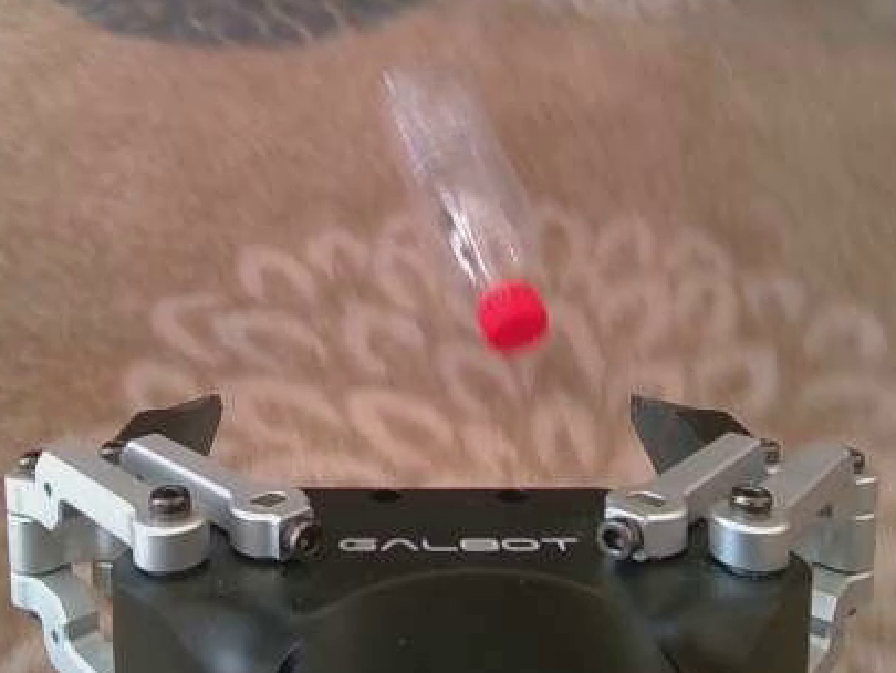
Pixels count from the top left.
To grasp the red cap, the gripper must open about 30 mm.
